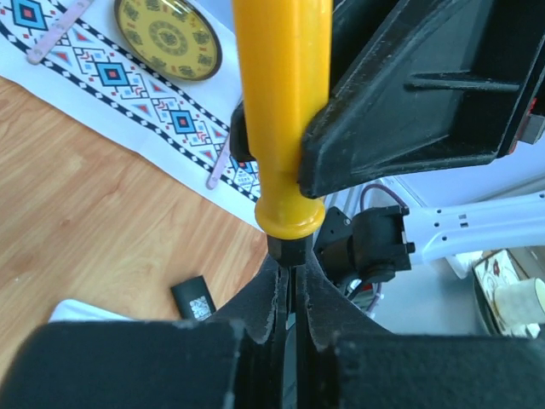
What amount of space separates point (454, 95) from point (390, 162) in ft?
0.108

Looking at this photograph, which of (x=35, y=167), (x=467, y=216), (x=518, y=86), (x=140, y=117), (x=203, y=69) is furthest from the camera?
(x=203, y=69)

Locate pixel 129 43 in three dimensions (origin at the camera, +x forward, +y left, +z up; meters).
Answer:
(0.475, 0.180, 0.203)

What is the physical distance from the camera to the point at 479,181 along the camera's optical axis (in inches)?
27.07

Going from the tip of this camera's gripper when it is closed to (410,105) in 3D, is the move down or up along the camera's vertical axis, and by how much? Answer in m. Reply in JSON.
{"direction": "up", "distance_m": 0.043}

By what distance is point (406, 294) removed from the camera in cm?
64.3

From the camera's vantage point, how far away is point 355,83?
0.248 ft

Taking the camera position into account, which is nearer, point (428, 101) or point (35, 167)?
point (428, 101)

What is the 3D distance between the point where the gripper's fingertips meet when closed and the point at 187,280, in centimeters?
27.7

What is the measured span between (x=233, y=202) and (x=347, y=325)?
0.425 meters

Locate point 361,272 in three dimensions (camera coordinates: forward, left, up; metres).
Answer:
(0.464, -0.114, -0.087)

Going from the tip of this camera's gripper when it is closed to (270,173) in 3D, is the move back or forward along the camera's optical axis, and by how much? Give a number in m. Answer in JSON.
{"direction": "back", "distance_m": 0.066}

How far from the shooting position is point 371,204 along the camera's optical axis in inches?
26.79

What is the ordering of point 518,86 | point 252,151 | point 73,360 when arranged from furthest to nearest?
point 518,86, point 252,151, point 73,360

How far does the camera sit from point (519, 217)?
0.378 metres

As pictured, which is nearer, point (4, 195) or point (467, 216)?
point (4, 195)

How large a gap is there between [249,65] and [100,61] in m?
0.452

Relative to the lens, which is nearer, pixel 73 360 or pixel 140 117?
pixel 73 360

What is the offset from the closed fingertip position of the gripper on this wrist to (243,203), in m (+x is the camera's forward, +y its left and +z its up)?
(0.351, 0.046, 0.020)

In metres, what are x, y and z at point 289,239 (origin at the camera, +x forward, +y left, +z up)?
(0.097, -0.005, -0.009)

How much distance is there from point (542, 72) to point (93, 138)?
41.2cm

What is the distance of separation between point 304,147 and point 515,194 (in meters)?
0.739

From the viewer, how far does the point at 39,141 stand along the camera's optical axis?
1.235ft

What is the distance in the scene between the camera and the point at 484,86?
3.94 inches

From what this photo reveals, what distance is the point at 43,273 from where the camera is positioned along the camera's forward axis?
338 millimetres

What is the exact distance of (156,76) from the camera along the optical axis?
486 mm

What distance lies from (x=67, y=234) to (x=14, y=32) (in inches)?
8.66
